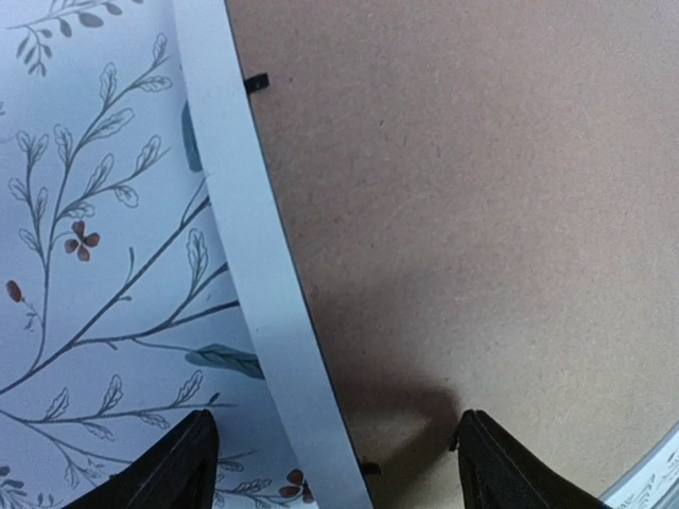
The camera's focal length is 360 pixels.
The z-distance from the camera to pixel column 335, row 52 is 9.8 centimeters.
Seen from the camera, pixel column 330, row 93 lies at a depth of 9.7 centimeters.
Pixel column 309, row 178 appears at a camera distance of 9.7 centimeters.
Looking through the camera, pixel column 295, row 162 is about 9.6 centimeters away.
